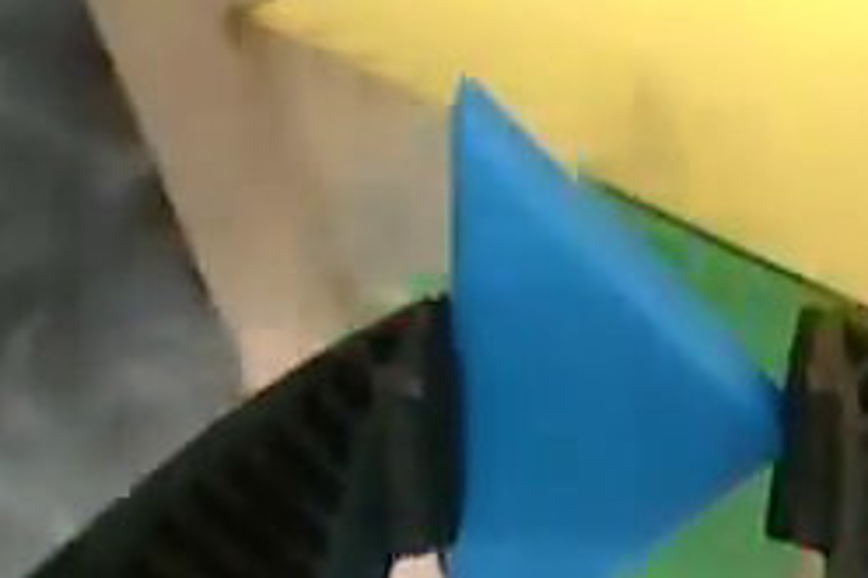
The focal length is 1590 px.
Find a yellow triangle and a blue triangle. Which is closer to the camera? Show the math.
Yellow triangle: at (813, 33), depth ≈ 14.5 cm
Blue triangle: at (621, 411), depth ≈ 12.1 cm
Comparison: 12.1 < 14.5
Closer: blue triangle
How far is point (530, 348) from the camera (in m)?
0.12
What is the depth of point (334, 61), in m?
0.14
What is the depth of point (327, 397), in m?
0.11
